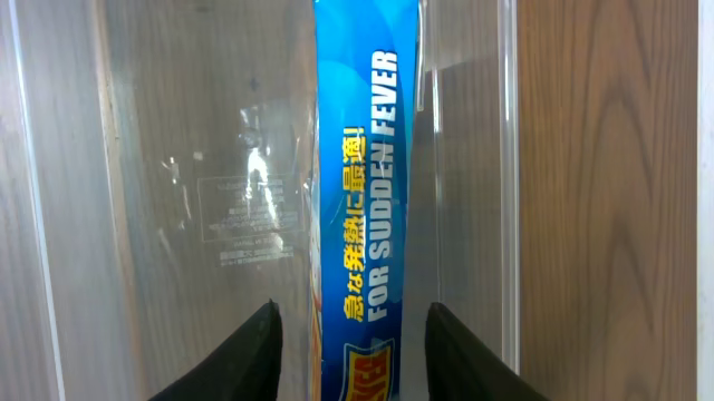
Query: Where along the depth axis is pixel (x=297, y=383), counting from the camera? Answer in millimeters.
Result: about 189 mm
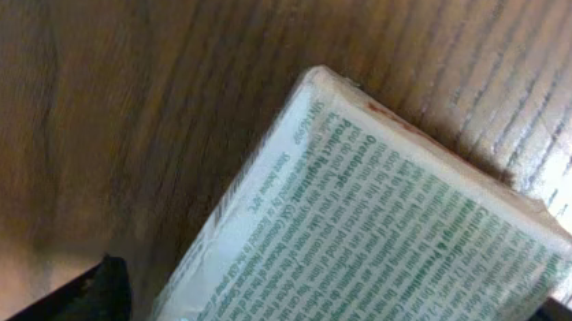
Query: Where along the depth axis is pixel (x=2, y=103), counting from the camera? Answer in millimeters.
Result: about 100 mm
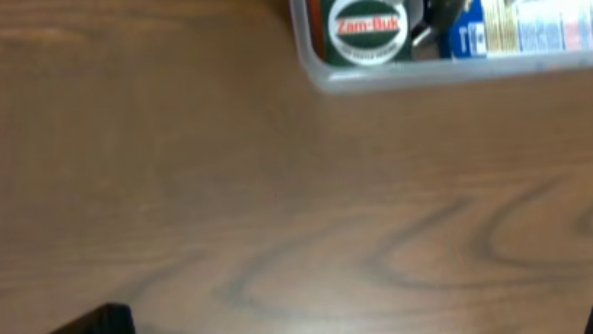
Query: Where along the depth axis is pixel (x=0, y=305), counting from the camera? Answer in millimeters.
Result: about 376 mm
